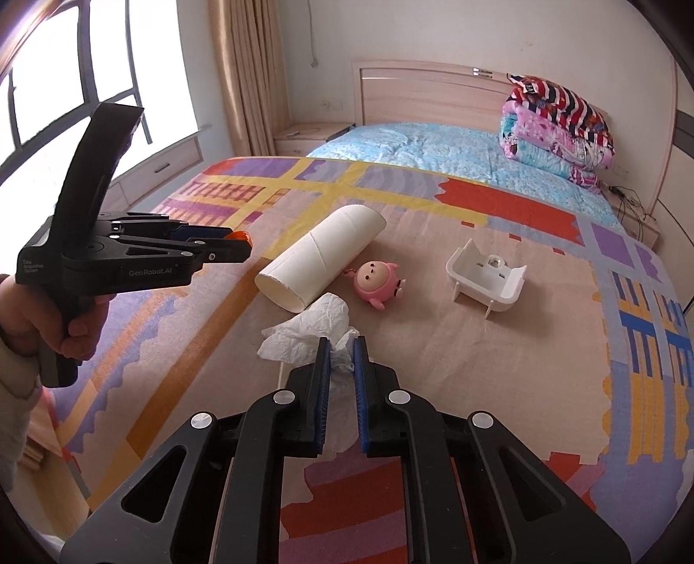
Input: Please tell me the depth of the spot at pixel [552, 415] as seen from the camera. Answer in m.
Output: Approximately 0.111 m.
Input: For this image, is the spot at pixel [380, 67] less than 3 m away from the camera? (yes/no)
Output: Yes.
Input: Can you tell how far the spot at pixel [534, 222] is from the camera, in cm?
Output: Approximately 23.2 cm.
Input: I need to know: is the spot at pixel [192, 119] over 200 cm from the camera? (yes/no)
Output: No.
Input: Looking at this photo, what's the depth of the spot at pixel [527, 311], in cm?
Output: Approximately 16.4 cm.
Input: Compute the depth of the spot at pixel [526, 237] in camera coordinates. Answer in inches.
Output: Approximately 8.5 in.
